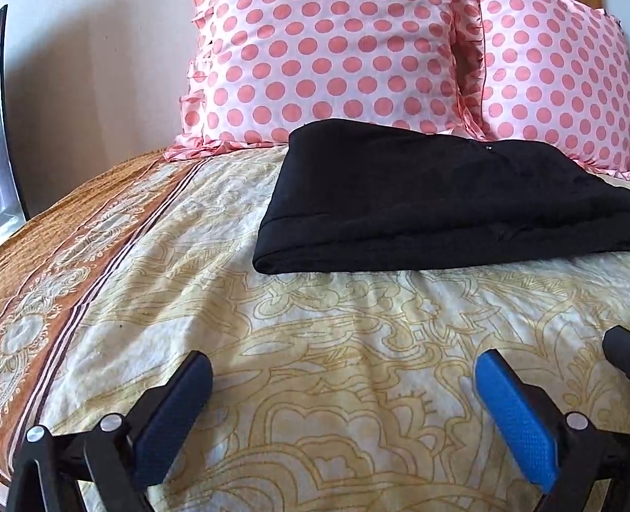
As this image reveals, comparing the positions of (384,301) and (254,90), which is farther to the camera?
(254,90)

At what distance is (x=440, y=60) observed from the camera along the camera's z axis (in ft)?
1.376

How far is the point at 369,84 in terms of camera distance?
16.55 inches

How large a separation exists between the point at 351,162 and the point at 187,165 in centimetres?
26.3

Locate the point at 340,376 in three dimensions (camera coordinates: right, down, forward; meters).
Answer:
(0.009, 0.045, 0.114)

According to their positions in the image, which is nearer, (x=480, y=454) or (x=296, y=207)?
(x=480, y=454)

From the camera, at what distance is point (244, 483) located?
0.077 m

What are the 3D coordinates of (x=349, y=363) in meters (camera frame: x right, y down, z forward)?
(0.013, 0.042, 0.119)

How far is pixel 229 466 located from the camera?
82 millimetres

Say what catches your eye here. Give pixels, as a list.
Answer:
- black fabric pants [443, 198]
- orange-brown border band [60, 262]

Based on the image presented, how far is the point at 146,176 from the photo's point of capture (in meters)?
0.398

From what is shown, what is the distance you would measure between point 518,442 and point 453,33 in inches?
24.42

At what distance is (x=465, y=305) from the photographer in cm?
14.3

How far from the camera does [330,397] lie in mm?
105

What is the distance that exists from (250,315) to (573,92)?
0.605 metres

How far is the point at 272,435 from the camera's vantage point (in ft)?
0.304

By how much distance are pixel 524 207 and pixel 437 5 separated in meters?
0.463

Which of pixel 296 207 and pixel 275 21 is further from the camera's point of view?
pixel 275 21
